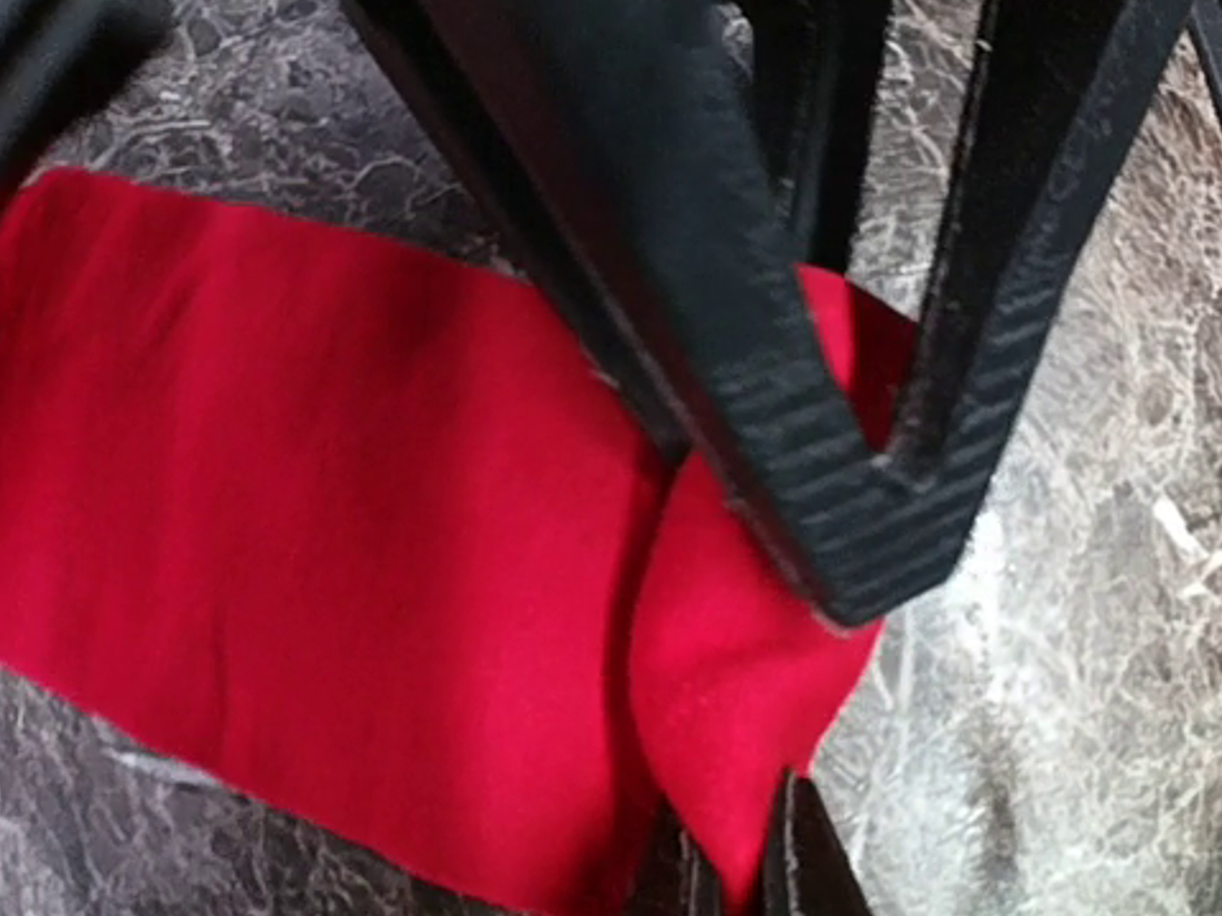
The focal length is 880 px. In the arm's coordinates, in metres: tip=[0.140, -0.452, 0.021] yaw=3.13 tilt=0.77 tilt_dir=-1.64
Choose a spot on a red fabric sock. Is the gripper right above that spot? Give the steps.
Red fabric sock: at (292, 491)
Spot straight below the gripper: (734, 797)
Offset right in the image: about -0.058 m
Offset up in the image: about 0.038 m
Image right, in the arm's axes = (cos(yaw), sin(yaw)) = (cos(3.13), sin(3.13)) = (-1.000, 0.012)
Image up, in the arm's axes = (-sin(yaw), cos(yaw)) = (-0.012, -1.000)
Move = offset right * image right + offset up * image up = -0.058 * (-1.000, 0.012) + 0.038 * (-0.012, -1.000) = (0.058, -0.039) m
Target = tip + move = (0.140, -0.452) + (0.058, -0.039) = (0.198, -0.491) m
Length of the move = sqrt(0.058^2 + (-0.039)^2) = 0.070 m
Lined up (within 0.02 m)? 0.070 >= 0.02, so no
